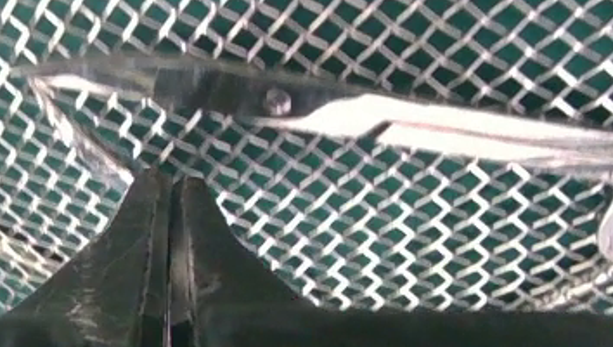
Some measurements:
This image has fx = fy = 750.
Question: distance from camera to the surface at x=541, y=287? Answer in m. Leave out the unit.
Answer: 0.166

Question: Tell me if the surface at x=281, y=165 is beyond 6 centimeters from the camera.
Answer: yes

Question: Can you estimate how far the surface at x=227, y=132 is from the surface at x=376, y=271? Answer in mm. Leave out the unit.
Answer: 48

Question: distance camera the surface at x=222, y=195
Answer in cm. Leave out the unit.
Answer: 15.4

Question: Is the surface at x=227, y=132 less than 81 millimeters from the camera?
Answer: no

